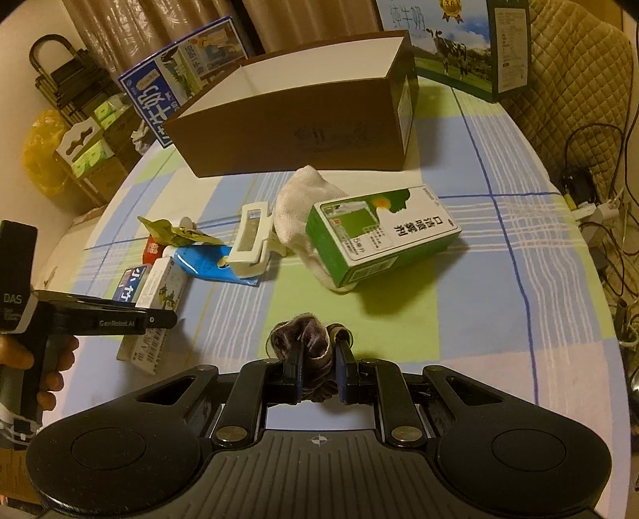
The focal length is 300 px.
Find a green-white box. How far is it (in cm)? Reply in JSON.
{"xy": [360, 236], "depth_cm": 20.1}
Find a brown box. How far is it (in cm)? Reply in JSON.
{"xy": [336, 103], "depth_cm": 27.3}
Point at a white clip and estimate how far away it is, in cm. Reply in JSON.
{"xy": [256, 240], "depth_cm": 28.8}
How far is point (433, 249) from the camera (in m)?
0.24
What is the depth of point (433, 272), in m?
0.25
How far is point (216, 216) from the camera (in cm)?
38.4
